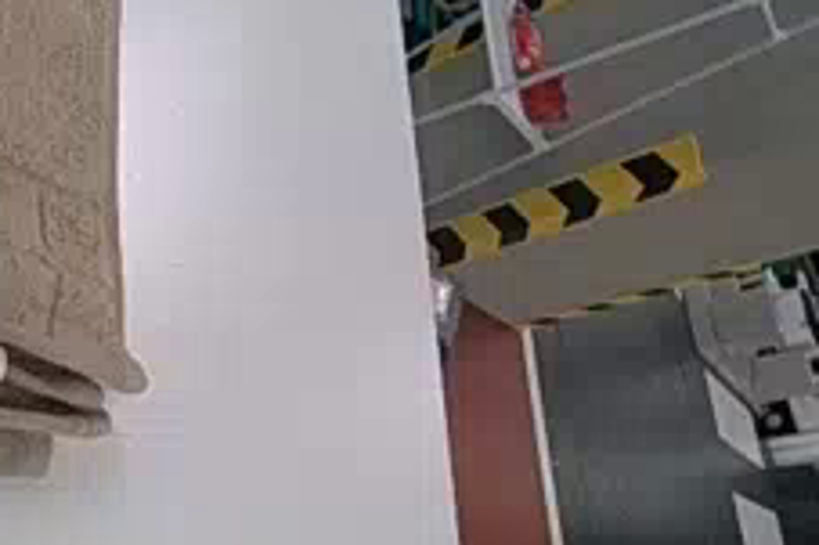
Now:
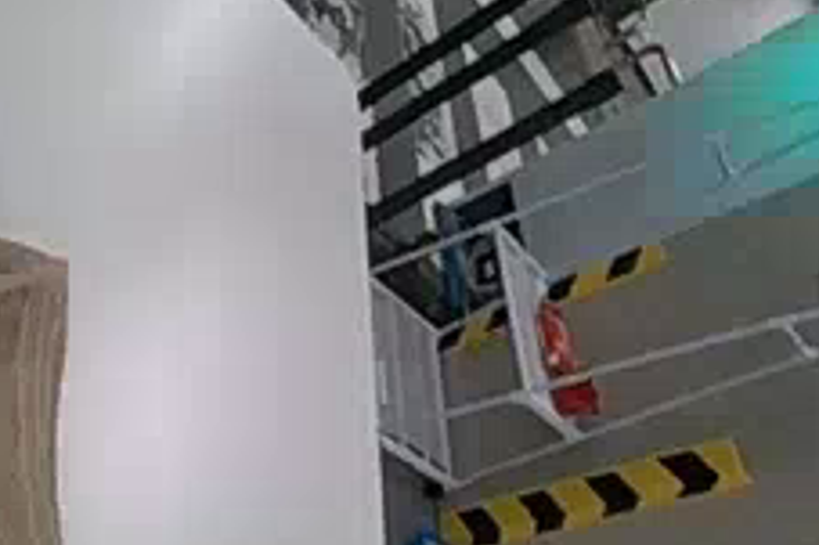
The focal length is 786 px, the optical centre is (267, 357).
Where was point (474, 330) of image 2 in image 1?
[443, 49]
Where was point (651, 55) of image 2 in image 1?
out of view
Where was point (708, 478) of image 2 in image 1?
[668, 177]
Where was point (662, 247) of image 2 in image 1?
out of view
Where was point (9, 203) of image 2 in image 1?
out of view
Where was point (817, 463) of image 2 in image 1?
[772, 155]
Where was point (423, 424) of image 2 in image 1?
hidden
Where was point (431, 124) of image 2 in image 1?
out of view
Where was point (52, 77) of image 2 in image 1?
out of view
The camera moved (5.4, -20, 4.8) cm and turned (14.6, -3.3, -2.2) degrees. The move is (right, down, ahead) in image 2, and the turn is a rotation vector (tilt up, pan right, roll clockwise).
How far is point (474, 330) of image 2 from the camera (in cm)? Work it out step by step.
In image 1: (443, 49)
Lens distortion: small
Corrected for the turn = (443, 49) rotated by (-14.6, 3.3, 2.2) degrees = (486, 268)
Parallax in y = 268 − 330 = -62 px
Pixels from centre = 268 − 357 = -89 px
Depth = (focal length × move down − pixels from centre × move ahead) / parallax = (786 × (-20) − (-89) × 4.8) / (-62) = (-15720 − (-427.2)) / (-62) = -15292.8 / (-62) = 246.7 cm
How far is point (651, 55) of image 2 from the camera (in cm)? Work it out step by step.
In image 1: out of view, so can't triangulate
Depth ≈ 894.8 cm
